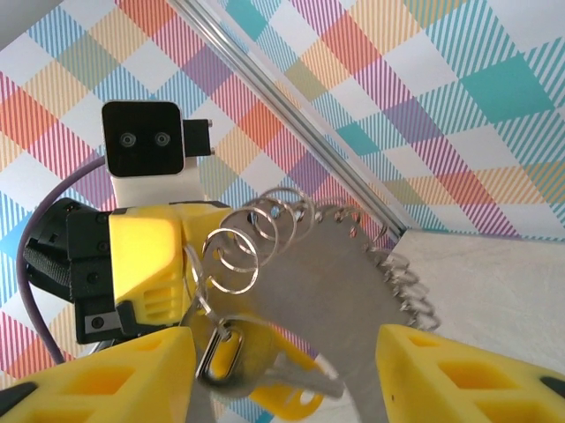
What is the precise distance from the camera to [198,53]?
2.600 feet

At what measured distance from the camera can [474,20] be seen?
41.3 cm

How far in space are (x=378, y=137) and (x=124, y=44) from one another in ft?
1.89

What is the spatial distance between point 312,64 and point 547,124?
1.331ft

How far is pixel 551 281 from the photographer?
54.9 cm

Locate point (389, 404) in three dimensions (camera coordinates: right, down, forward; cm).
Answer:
(2.6, 4.5, 8.1)

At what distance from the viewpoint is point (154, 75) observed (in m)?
0.76

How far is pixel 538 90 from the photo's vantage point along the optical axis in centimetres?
42.9

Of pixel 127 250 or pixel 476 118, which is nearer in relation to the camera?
pixel 127 250

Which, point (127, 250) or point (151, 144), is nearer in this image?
point (127, 250)

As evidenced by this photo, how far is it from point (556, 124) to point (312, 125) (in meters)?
0.51

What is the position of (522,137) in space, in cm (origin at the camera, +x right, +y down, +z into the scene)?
(35.1, -10.9, 49.5)

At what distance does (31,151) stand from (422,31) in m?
0.73

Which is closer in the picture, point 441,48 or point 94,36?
point 441,48

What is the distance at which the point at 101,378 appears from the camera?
71mm

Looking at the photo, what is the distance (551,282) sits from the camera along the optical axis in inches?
21.55

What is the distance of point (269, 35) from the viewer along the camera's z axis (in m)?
0.69

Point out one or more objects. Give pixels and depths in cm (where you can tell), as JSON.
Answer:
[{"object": "silvery key", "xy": [300, 381], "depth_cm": 12.0}, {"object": "oval metal link", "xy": [221, 352]}]
